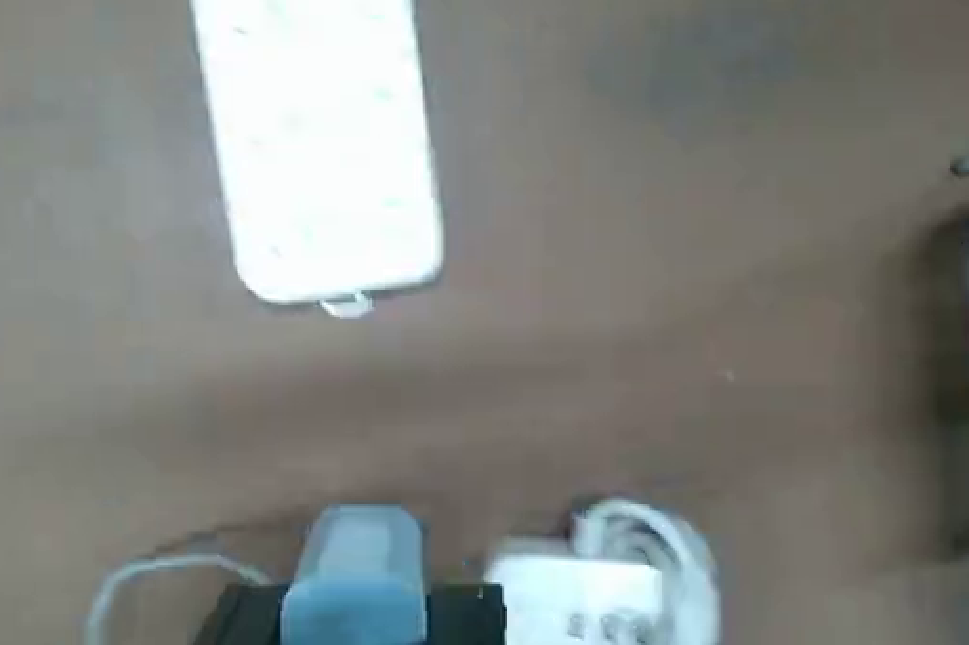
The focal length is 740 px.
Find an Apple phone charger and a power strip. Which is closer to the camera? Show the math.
Apple phone charger: at (351, 584), depth ≈ 12.6 cm
Power strip: at (308, 105), depth ≈ 28.3 cm
Compare the depths: 12.6 < 28.3
Closer to the camera: Apple phone charger
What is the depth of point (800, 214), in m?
0.34
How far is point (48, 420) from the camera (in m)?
0.30
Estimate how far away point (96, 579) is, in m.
0.31
